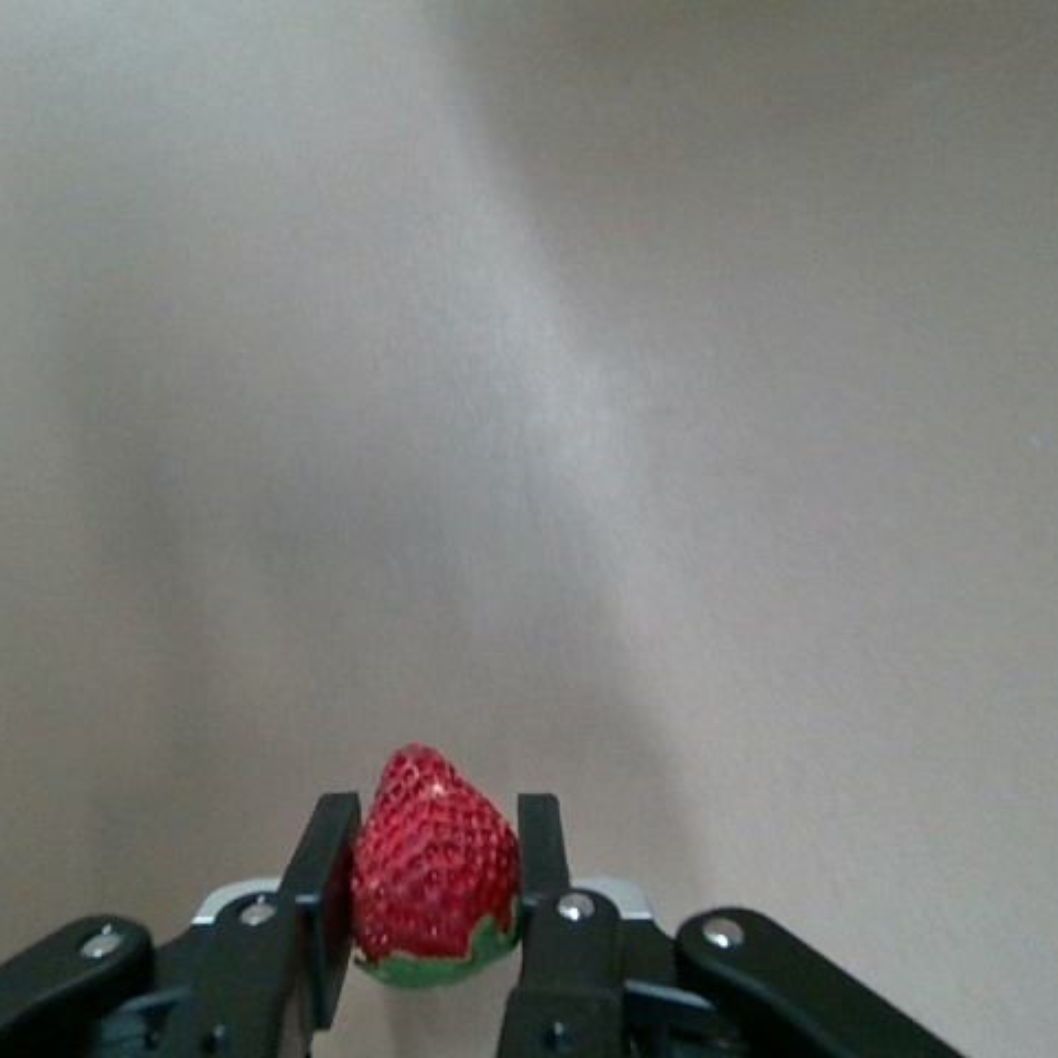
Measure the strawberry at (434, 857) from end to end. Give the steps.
True size ≈ 3.9 cm
Edge pixels: (434, 750), (434, 984)
Size in the image = 984 − 750 = 234 px
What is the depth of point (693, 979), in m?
0.106
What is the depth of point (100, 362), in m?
0.246
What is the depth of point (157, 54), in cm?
28.0
